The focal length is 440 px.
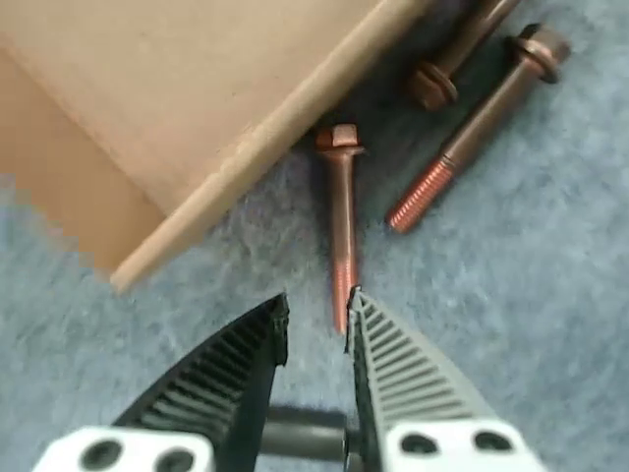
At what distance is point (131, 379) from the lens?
0.181 meters

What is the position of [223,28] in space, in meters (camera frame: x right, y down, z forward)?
(-0.030, -0.068, 0.147)

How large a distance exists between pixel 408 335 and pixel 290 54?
0.098m

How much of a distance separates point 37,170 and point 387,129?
107 mm

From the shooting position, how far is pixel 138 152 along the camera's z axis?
6.20 inches

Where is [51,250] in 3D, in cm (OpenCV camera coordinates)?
(-10.2, 0.6, 17.2)

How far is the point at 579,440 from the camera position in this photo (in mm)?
168

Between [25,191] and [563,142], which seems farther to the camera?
[563,142]

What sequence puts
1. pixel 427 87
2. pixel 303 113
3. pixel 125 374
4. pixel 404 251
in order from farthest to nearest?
pixel 125 374, pixel 404 251, pixel 427 87, pixel 303 113

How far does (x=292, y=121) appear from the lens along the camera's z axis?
104mm

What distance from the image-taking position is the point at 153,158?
15.7 cm

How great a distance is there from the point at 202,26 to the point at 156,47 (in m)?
0.017

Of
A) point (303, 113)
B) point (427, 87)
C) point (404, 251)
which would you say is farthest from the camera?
point (404, 251)

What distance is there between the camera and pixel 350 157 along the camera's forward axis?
144 millimetres

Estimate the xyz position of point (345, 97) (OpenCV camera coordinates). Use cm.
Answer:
(1.0, -4.6, 15.0)

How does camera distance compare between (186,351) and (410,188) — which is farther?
(186,351)

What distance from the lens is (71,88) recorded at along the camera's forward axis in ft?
0.509

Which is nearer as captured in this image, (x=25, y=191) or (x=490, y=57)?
(x=25, y=191)

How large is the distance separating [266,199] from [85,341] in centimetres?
9.5

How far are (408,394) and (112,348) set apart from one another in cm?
13.9

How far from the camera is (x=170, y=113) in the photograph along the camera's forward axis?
15.4 centimetres

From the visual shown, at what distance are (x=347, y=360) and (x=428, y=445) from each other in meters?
0.100

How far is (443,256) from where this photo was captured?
0.158 metres
